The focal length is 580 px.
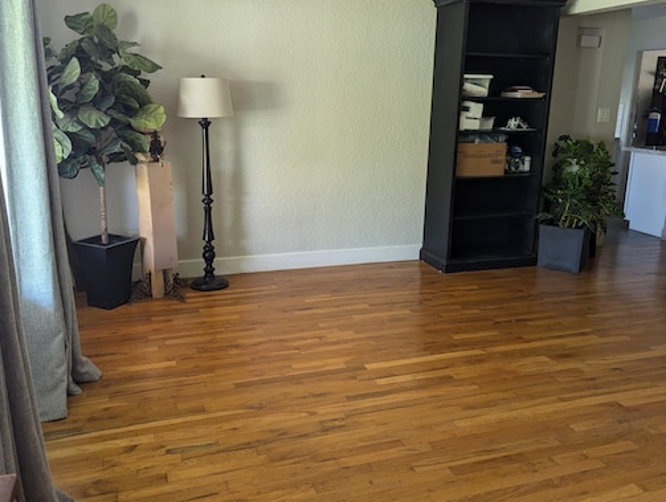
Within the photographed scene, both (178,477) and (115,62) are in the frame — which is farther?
(115,62)

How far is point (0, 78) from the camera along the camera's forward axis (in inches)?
90.6

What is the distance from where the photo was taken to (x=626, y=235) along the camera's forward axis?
608cm

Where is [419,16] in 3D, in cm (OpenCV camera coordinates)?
(70, -190, 460)

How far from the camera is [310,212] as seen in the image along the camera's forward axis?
186 inches

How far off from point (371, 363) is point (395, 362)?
133 millimetres

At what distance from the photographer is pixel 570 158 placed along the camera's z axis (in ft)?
16.2

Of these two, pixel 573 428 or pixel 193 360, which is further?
pixel 193 360

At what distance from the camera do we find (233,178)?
4.45m

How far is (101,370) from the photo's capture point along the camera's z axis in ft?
9.92

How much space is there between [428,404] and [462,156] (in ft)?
8.18

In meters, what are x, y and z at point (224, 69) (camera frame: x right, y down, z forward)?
(-0.81, -1.35, 4.25)

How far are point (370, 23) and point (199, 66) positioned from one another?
1388 mm

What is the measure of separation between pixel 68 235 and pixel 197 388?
1.92 metres

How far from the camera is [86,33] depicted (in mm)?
3481

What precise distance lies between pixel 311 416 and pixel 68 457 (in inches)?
39.4

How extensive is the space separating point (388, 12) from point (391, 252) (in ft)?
6.49

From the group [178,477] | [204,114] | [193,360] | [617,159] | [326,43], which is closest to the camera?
[178,477]

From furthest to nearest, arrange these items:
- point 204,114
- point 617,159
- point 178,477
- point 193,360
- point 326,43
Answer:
point 617,159
point 326,43
point 204,114
point 193,360
point 178,477

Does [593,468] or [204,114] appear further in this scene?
[204,114]

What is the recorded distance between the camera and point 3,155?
2.38 meters

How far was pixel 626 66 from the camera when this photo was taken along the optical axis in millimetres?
7935

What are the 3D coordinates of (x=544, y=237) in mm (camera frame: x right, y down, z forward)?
(1804, -115, 4891)
